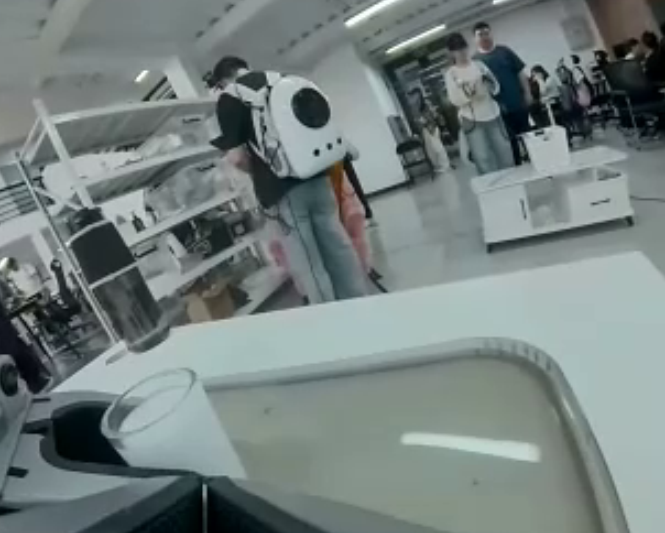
Prompt: Tell me the distance between the spot at x=128, y=34 and the cup located at x=135, y=408. Report lengths in m.
Response: 3.86 m.

Prompt: Tell me the distance between the spot at x=379, y=263 and the spot at x=287, y=16. Report lengths in m.
Response: 3.64 m.

Prompt: Tell me the distance between the spot at x=397, y=232 and the spot at x=322, y=494. Report lengths in m.
Response: 3.59 m.

Prompt: Tell me the distance between the spot at x=223, y=115 and the spot at x=342, y=437. Report lengths in m.
Response: 1.54 m.

